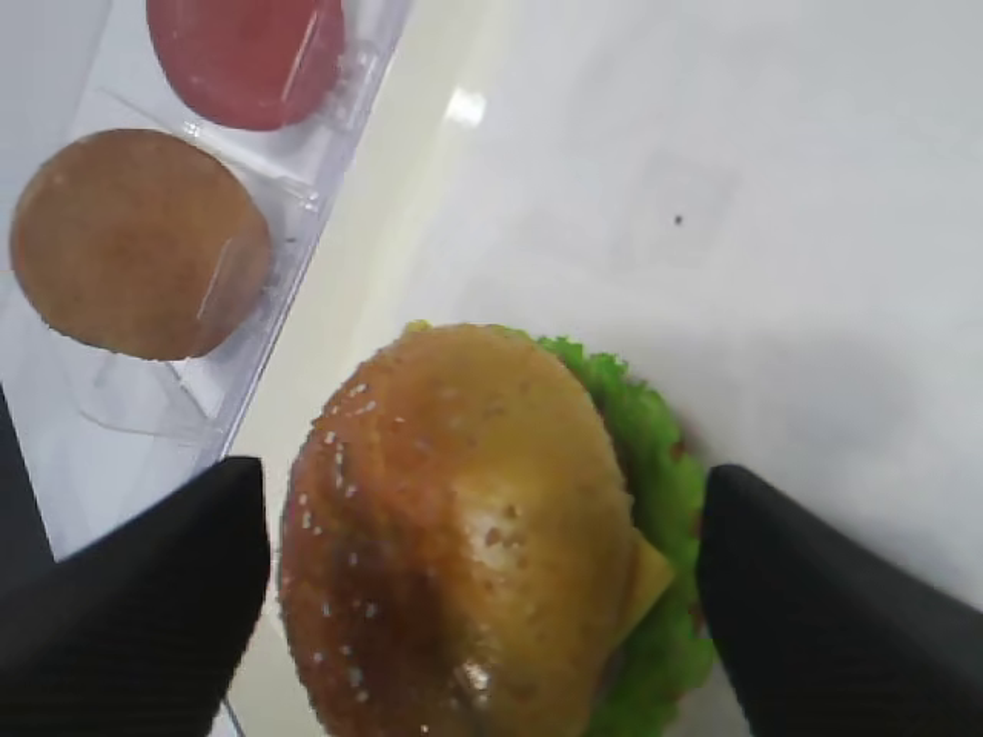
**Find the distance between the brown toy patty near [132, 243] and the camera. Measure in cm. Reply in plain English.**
29.9 cm or so.

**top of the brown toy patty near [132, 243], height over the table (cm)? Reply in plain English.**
Its top is 9.3 cm up.

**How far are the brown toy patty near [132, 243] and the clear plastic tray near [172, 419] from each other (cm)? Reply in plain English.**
The distance is about 12.2 cm.

